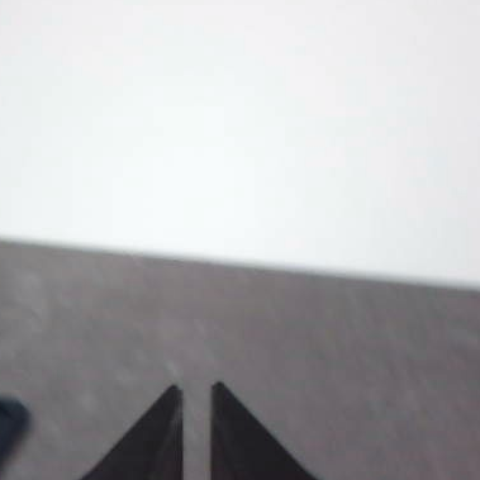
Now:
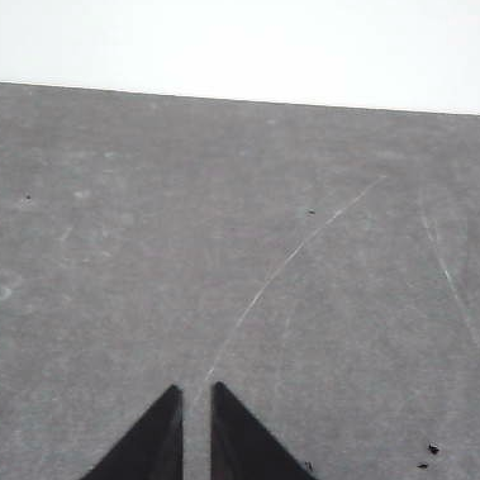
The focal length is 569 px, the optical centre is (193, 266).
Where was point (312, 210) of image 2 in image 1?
[384, 397]
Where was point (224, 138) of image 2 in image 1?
[305, 313]
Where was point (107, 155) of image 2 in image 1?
[198, 328]
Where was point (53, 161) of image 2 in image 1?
[152, 333]
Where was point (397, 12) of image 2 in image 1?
[470, 201]
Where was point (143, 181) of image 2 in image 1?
[229, 358]
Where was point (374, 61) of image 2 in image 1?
[450, 242]
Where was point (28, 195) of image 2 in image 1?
[129, 369]
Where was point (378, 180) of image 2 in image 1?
[452, 365]
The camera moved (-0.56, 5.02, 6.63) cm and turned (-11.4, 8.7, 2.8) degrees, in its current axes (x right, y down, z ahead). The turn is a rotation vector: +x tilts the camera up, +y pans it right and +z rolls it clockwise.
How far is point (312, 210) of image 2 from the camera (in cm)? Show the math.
Match in image 1: (384, 397)
Lens distortion: small
Corrected for the turn = (384, 397) rotated by (11.4, -8.7, -2.8) degrees = (291, 272)
Disparity in y = 272 − 210 = 62 px
Pixels from centre = 272 − 266 = 6 px
Depth = (focal length × move down − pixels from centre × move ahead) ÷ disparity = (569 × 5.02 − 6 × 6.63) ÷ 62 = (2856.38 − 39.78) ÷ 62 = 2816.6 ÷ 62 = 45.4 cm
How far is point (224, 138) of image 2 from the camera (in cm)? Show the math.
Match in image 1: (305, 313)
Lens distortion: small
Corrected for the turn = (305, 313) rotated by (11.4, -8.7, -2.8) degrees = (217, 196)
Disparity in y = 196 − 138 = 58 px
Pixels from centre = 196 − 266 = -70 px
Depth = (focal length × move down − pixels from centre × move ahead) ÷ disparity = (569 × 5.02 − (-70) × 6.63) ÷ 58 = (2856.38 − (-464.1)) ÷ 58 = 3320.48 ÷ 58 = 57.2 cm
